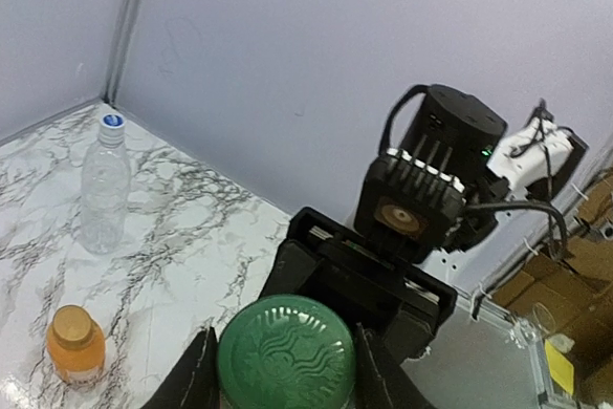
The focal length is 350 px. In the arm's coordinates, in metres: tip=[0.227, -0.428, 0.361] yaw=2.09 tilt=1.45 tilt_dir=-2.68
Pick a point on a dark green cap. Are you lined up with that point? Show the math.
Dark green cap: at (287, 356)
Where the gripper would land, going straight down: (287, 348)
Error right in the image ~ -0.004 m
Error up in the image ~ -0.007 m
Image right, in the arm's axes = (cos(yaw), sin(yaw)) = (cos(2.09), sin(2.09)) = (-0.496, 0.868)
Image up, in the arm's axes = (-sin(yaw), cos(yaw)) = (-0.868, -0.496)
Move = error right * image right + error up * image up = -0.004 * (-0.496, 0.868) + (-0.007) * (-0.868, -0.496) = (0.008, 0.000) m
Target = tip + move = (0.227, -0.428) + (0.008, 0.000) = (0.235, -0.428) m
Length of the move = sqrt(0.008**2 + 0.000**2) = 0.008 m
Lined up (within 0.02 m)? 0.008 < 0.02, so yes
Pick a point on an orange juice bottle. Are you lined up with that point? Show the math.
Orange juice bottle: at (74, 356)
Where the gripper would land, going straight down: (287, 348)
Error right in the image ~ -0.102 m
Error up in the image ~ 0.073 m (as if seen from straight overhead; perspective puts the point's pixel below the landing spot)
Image right, in the arm's axes = (cos(yaw), sin(yaw)) = (cos(2.09), sin(2.09)) = (-0.496, 0.868)
Image up, in the arm's axes = (-sin(yaw), cos(yaw)) = (-0.868, -0.496)
Move = error right * image right + error up * image up = -0.102 * (-0.496, 0.868) + 0.073 * (-0.868, -0.496) = (-0.013, -0.125) m
Target = tip + move = (0.227, -0.428) + (-0.013, -0.125) = (0.214, -0.553) m
Length of the move = sqrt((-0.013)**2 + (-0.125)**2) = 0.126 m
Lined up (within 0.02 m)? 0.126 >= 0.02, so no
